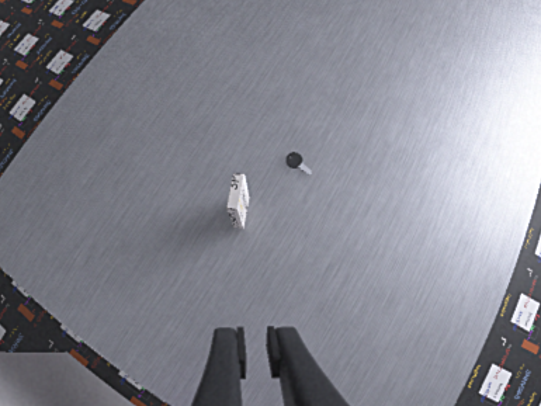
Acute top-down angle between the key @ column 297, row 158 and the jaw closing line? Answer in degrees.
27
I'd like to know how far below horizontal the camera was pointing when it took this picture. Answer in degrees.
72
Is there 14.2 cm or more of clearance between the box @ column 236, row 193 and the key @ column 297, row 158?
no
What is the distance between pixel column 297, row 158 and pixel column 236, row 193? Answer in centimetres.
13.2
